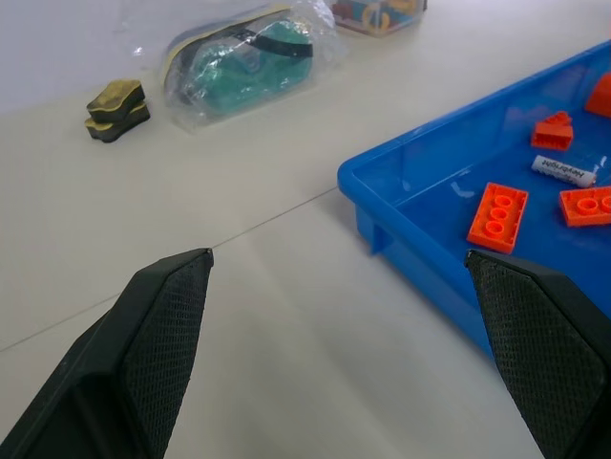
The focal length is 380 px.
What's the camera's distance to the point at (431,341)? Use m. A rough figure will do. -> 0.22 m
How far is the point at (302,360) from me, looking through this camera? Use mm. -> 213 mm
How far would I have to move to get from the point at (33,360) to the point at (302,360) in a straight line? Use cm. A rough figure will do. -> 17 cm
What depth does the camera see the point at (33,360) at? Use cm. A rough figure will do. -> 24 cm
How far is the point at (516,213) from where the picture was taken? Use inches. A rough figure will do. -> 10 in
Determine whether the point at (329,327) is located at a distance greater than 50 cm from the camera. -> no
